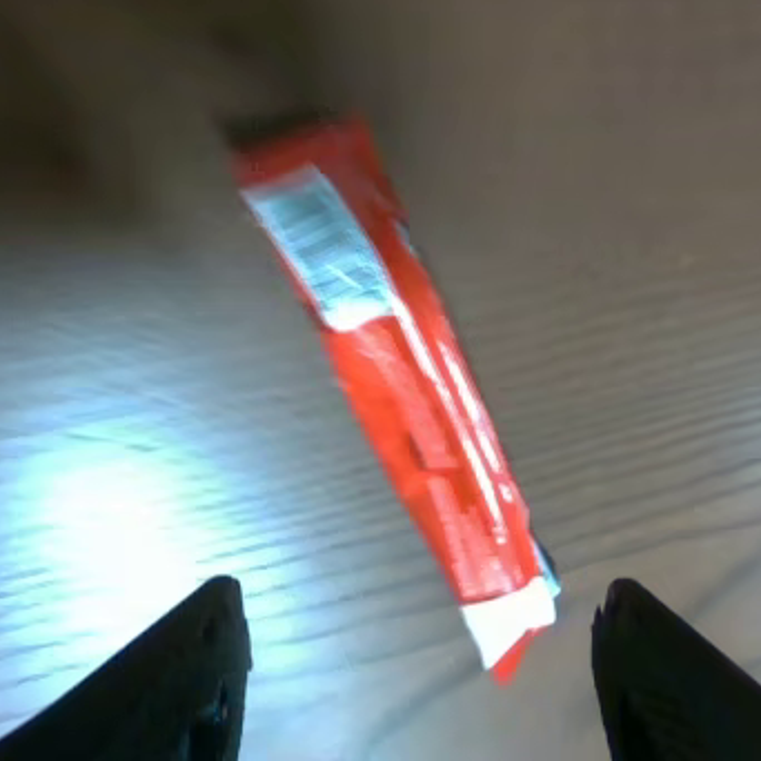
- in gripper-cam coordinates, is the red packet near (x=317, y=192) an up move or a down move? Answer in a sentence.
- Head up to aim at the red packet near (x=317, y=192).
- I want to know how far the red packet near (x=317, y=192) is from the camera. Answer in a sentence.
- That's 5.5 inches.
- Estimate the left/right move needed to align the gripper with the red packet near (x=317, y=192). Tell me briefly.
- Looks like 0.7 inches left.
